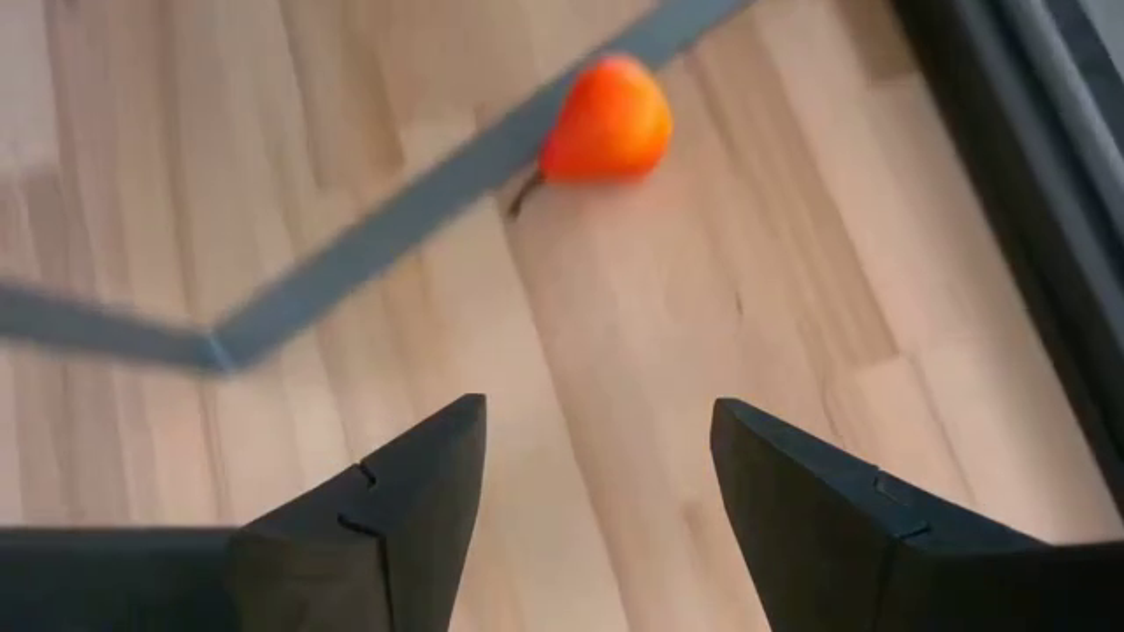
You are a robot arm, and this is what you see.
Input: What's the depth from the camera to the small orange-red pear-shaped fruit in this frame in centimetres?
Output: About 14.0 centimetres from the camera.
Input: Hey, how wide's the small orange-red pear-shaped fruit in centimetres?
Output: Roughly 2.7 centimetres.
